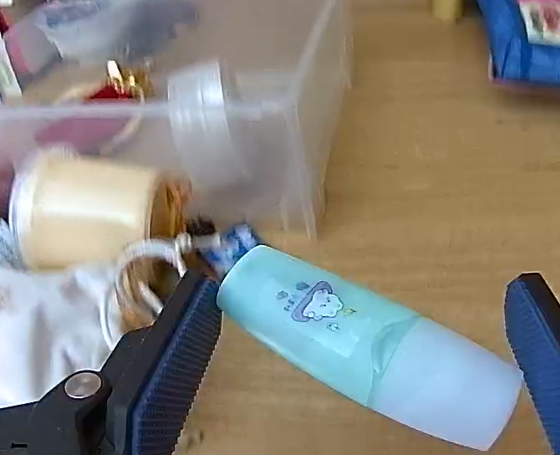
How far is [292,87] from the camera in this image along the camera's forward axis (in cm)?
20.7

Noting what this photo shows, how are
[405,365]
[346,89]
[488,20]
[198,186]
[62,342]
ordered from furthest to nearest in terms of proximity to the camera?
[346,89], [488,20], [198,186], [62,342], [405,365]

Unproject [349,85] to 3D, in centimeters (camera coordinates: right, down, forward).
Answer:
(4.8, -9.8, 34.6)

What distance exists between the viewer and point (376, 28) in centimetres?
40.5

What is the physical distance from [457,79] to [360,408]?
0.242m

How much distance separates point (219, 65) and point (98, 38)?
20.4cm

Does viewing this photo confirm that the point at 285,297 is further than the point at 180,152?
No

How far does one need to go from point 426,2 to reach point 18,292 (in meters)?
0.409

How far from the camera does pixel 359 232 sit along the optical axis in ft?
0.822

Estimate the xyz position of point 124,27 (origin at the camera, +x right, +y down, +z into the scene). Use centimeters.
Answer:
(-12.7, -15.2, 37.3)

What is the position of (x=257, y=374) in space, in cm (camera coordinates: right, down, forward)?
(-1.0, 6.0, 20.6)

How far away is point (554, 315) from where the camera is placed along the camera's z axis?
3.44 inches

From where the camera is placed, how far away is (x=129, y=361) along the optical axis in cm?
8.8

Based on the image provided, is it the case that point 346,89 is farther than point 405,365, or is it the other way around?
point 346,89

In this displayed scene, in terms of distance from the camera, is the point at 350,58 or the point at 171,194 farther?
the point at 350,58

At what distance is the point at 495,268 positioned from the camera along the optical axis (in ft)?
0.722

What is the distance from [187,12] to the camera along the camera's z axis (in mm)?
346

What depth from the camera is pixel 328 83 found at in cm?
26.9

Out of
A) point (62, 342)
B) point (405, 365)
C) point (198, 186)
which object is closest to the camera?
point (405, 365)

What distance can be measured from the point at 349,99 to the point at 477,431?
0.271 meters

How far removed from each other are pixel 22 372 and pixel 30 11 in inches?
14.53

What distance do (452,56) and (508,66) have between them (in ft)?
0.328

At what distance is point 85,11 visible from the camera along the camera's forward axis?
367 millimetres
